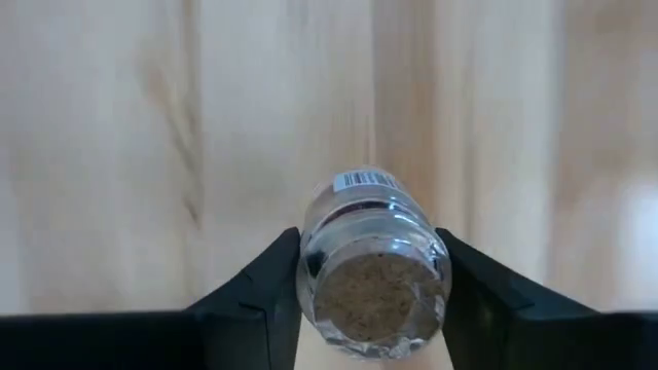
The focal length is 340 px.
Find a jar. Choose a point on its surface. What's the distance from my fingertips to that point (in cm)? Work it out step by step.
Where the fingertips would meet: at (367, 243), depth ≈ 10.9 cm
Jar: at (372, 269), depth ≈ 7.2 cm
Forward = object depth - fingertip depth = 7.2 - 10.9 = -3.7 cm
Right of the fingertips ≈ -0.3 cm
Down from the fingertips ≈ -0.1 cm
Total distance = sqrt(forward^2 + right^2 + down^2) = sqrt((-3.7)^2 + (-0.3)^2 + (-0.1)^2) = 3.7 cm
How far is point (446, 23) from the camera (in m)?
0.150
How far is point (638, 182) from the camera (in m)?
0.164
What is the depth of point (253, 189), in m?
0.158
